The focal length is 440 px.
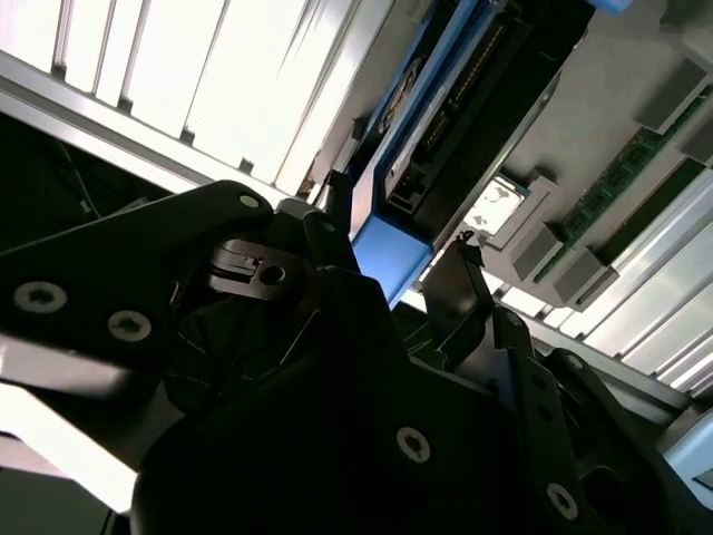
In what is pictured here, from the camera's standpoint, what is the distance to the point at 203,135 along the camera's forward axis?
26.9 cm

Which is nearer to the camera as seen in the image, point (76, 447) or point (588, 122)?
point (76, 447)

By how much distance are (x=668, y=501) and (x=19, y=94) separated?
1.138ft

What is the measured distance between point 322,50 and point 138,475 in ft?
0.777

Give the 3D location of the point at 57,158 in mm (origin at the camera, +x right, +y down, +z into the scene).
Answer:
(-750, -269, 1100)

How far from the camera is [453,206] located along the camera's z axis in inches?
4.88

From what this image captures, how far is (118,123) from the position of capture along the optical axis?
0.265 m

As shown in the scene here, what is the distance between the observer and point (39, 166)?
1.112 metres

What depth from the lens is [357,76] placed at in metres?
0.246

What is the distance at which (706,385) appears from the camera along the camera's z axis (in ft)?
1.167

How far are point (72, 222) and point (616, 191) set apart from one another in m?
1.311

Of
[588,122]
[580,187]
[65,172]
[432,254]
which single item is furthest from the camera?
[65,172]

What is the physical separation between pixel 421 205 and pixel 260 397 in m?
0.074

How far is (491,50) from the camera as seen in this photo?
0.345 ft

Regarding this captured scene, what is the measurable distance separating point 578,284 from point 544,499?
0.814 feet

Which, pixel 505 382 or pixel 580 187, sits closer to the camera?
pixel 505 382

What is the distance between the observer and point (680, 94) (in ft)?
0.740

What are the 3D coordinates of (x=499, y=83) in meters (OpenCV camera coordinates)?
(0.035, -0.045, 0.107)

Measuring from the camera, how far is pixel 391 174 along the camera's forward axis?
0.130 metres

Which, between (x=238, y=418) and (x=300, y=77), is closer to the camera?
(x=238, y=418)

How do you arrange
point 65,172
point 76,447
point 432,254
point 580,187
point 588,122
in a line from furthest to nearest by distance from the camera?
1. point 65,172
2. point 580,187
3. point 588,122
4. point 432,254
5. point 76,447

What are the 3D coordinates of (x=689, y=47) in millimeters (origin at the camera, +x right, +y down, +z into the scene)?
(87, -56, 113)

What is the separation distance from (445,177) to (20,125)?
1.299 m
